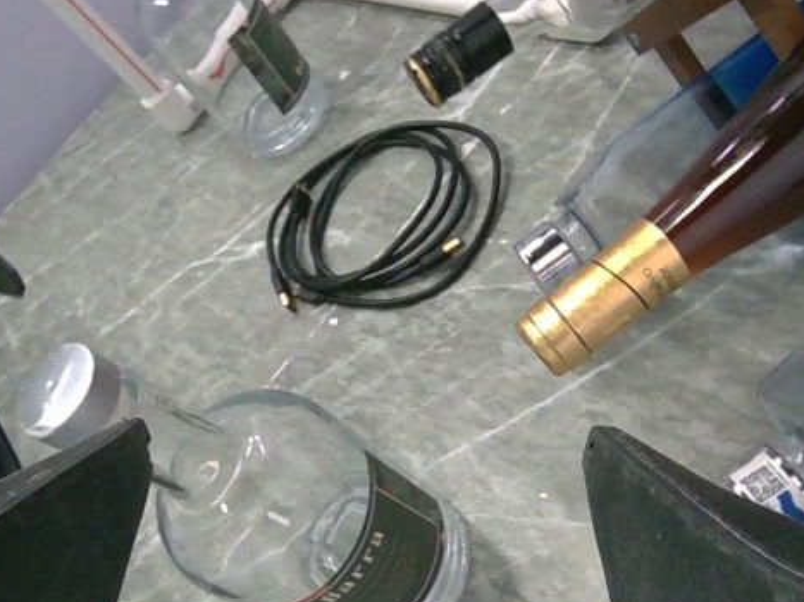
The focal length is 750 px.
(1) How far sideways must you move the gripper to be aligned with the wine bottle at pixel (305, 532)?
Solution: About 2.9 centimetres to the left.
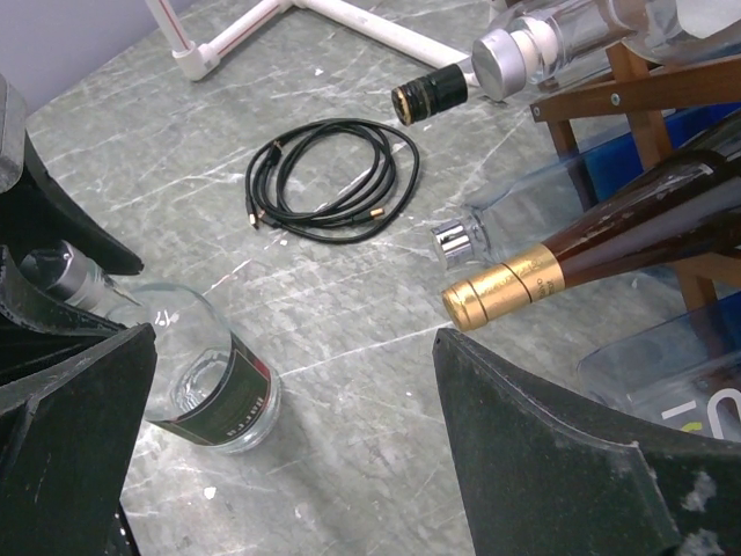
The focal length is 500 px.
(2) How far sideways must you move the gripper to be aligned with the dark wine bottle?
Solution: About 21.3 centimetres to the right.
